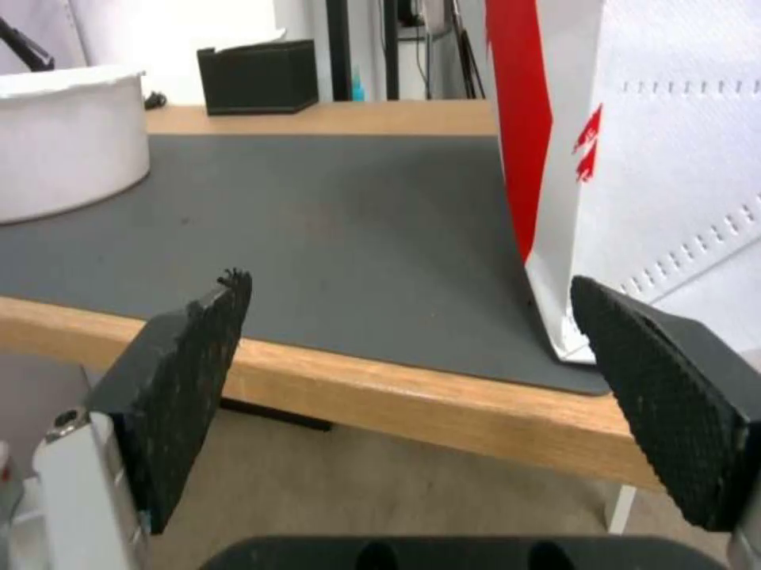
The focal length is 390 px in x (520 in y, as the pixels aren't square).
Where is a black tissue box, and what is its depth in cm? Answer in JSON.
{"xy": [265, 77], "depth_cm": 75.1}
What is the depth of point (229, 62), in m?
0.754
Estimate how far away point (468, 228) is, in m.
0.334
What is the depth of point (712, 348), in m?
0.084
